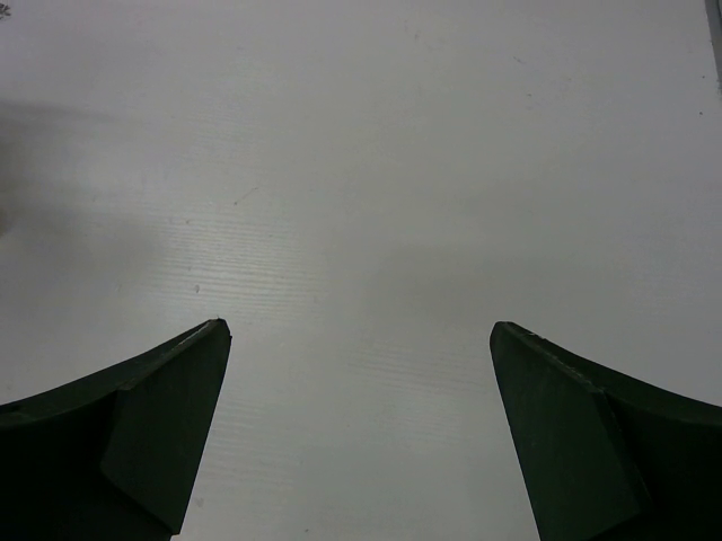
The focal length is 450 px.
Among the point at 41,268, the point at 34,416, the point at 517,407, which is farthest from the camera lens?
the point at 41,268

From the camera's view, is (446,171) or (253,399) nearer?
(253,399)

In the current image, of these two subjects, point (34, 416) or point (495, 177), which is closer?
point (34, 416)

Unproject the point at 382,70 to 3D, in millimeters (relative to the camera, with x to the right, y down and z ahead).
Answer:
(21, -162, 362)

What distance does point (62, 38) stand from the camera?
358 millimetres

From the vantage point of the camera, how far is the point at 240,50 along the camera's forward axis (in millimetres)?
363

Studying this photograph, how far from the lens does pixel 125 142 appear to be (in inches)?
13.04

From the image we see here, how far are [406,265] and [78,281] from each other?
0.731 ft

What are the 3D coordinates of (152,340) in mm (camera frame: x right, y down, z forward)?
(-132, 47, 286)

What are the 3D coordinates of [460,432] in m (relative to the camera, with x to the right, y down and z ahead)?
(0.065, 0.102, 0.277)

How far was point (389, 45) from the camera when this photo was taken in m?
0.371

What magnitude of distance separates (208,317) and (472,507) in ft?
0.665

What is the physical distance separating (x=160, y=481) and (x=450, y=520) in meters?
0.214

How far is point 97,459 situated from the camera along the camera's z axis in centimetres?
7.7

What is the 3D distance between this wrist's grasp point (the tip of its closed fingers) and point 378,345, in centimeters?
14.6

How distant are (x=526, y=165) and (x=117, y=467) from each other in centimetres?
33.1

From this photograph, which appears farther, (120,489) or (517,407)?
(517,407)

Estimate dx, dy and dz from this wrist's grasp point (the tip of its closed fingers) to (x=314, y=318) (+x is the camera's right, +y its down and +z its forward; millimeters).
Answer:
(-28, 12, 147)

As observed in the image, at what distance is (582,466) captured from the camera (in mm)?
87

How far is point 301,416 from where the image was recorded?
0.276 meters

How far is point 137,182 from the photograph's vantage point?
1.055ft

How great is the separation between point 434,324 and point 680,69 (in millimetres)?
315

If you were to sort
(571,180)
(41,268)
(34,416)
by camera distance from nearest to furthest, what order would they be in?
(34,416) → (41,268) → (571,180)

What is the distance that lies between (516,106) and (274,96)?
19.3 cm

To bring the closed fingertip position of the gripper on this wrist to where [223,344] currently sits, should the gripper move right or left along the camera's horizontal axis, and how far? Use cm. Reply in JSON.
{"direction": "left", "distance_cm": 4.4}

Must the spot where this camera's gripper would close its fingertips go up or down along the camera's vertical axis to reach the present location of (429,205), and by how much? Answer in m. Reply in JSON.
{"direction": "up", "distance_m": 0.067}

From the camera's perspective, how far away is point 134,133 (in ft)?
1.096
